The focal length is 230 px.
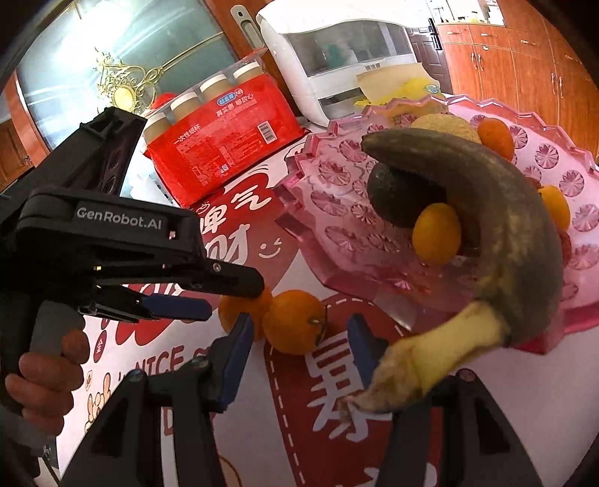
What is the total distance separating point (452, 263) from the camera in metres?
0.114

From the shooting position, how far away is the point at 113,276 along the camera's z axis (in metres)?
0.083

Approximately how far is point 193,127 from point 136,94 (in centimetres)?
28.9

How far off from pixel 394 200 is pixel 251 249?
0.155 meters

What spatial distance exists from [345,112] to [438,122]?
10.25 inches

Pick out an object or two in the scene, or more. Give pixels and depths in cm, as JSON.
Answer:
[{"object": "pink plate", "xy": [337, 157], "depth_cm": 19.3}]

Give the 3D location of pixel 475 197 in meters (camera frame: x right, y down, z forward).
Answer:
(0.067, -0.023, 0.067)

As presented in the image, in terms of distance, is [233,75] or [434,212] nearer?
[434,212]

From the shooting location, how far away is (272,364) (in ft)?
0.475

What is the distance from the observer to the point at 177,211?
0.077 metres

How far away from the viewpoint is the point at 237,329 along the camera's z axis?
0.328ft

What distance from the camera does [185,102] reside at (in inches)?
11.88

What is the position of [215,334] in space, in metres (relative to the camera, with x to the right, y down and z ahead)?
(-0.073, 0.066, 0.180)

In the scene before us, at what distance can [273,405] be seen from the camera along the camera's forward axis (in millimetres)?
124

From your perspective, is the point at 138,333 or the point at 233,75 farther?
the point at 233,75

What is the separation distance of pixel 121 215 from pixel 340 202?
142 millimetres

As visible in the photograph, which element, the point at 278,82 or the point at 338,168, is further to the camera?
the point at 278,82

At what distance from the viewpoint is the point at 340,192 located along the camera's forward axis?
17.4 centimetres
